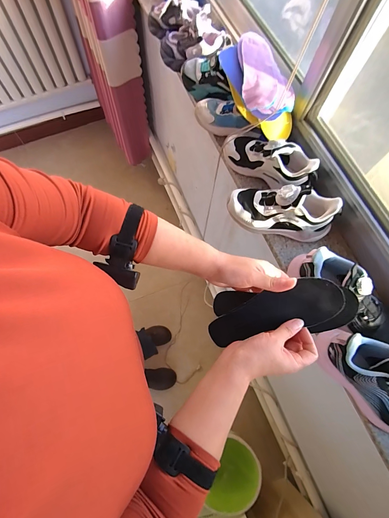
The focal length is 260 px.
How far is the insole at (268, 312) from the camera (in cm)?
39.1
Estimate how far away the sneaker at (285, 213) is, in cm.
50.0
